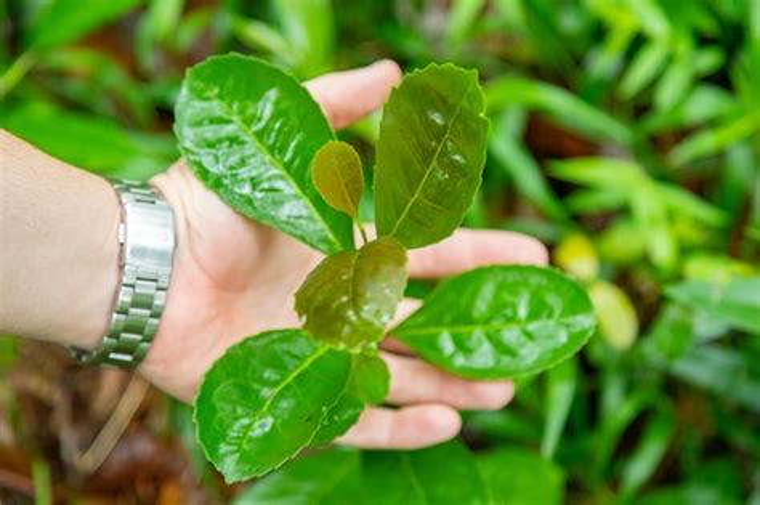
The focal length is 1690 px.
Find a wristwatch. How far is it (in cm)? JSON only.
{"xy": [137, 276], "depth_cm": 70.7}
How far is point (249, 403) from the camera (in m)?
0.624
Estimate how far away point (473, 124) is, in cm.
57.0
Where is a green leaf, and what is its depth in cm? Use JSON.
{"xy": [501, 323], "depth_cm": 69.8}
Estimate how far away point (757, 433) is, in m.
0.911
